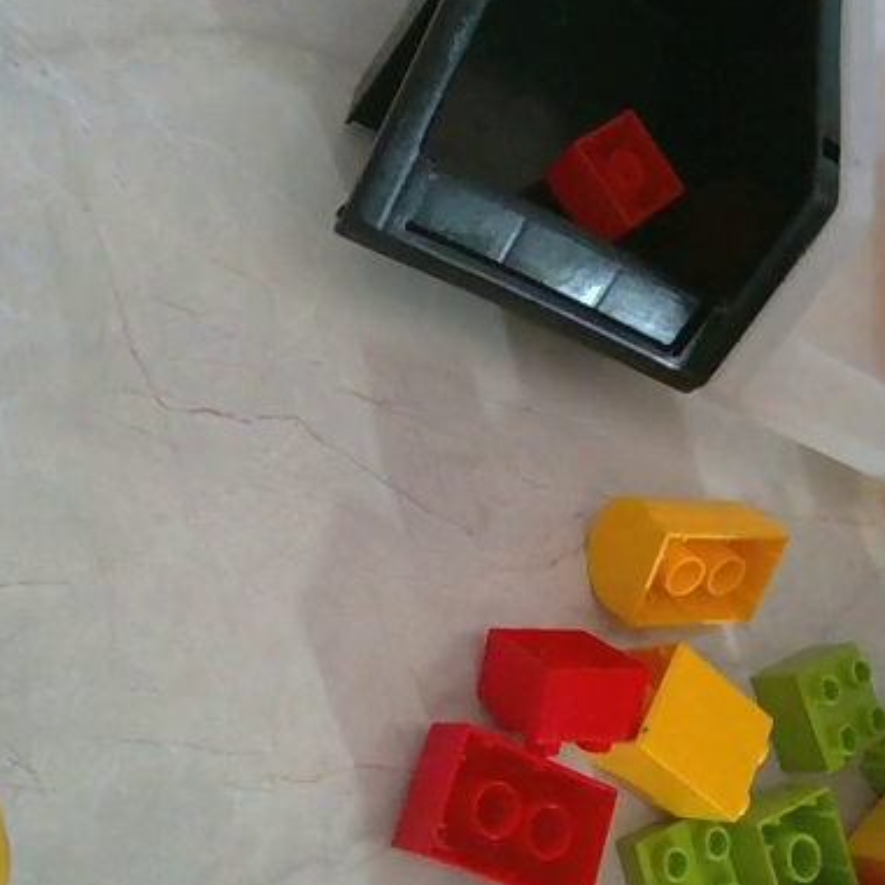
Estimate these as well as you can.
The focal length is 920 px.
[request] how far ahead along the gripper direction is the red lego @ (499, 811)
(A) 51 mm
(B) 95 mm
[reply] B
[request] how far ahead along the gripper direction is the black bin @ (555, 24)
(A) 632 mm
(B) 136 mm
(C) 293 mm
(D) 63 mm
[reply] C
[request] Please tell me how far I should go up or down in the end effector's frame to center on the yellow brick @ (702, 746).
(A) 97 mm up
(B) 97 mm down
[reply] B
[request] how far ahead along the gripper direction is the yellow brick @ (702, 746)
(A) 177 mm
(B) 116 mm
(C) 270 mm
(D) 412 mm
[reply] B
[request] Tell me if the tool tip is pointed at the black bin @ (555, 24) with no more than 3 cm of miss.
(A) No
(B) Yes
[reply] A
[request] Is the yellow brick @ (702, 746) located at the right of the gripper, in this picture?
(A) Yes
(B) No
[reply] A
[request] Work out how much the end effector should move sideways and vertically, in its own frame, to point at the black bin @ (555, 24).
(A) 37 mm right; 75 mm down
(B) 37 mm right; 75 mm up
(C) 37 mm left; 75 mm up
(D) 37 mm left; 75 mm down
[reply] B
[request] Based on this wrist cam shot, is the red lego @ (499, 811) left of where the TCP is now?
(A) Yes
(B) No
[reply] B
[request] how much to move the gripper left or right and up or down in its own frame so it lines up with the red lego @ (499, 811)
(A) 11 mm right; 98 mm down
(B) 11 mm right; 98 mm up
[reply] A
